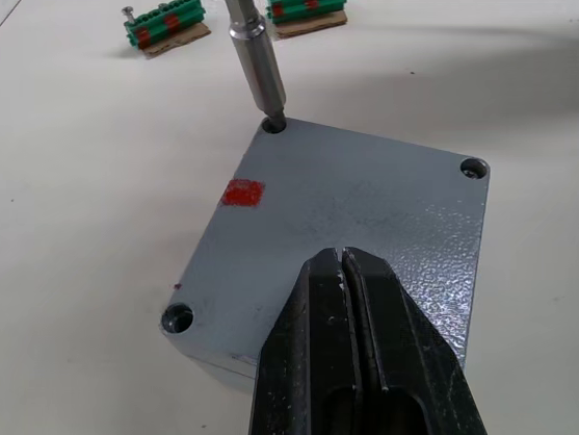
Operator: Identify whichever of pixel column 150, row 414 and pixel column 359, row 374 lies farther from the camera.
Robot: Pixel column 150, row 414, I'd say.
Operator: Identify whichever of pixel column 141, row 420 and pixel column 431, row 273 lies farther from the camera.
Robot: Pixel column 141, row 420, I'd say.
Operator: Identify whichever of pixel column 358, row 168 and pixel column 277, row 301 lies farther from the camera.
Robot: Pixel column 358, row 168, I'd say.
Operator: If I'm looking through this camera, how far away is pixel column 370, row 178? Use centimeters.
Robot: Looks like 11.6 centimeters.
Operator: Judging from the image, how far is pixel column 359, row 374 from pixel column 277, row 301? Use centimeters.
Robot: My estimate is 4.0 centimeters.
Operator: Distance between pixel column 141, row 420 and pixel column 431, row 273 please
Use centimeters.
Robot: Estimated: 10.8 centimeters.
